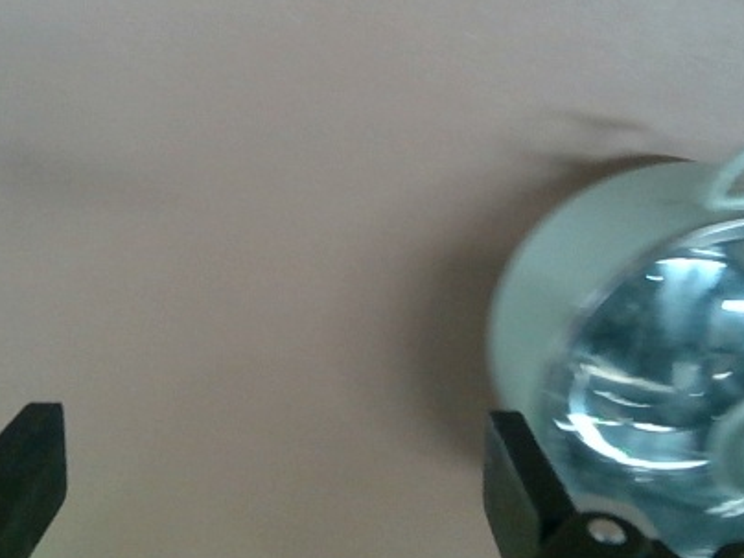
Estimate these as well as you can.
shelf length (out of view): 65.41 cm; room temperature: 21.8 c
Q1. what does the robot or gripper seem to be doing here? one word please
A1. reaching

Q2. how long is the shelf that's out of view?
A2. 65.41 cm long

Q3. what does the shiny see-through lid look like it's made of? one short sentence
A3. it looks like it's made of glass.

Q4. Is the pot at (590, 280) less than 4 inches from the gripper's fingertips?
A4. no

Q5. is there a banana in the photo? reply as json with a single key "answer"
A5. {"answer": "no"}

